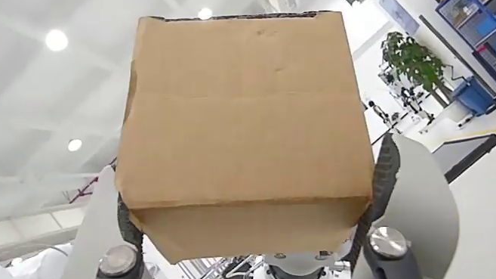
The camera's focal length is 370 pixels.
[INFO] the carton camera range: 4.6 inches
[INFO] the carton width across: 3.0 inches
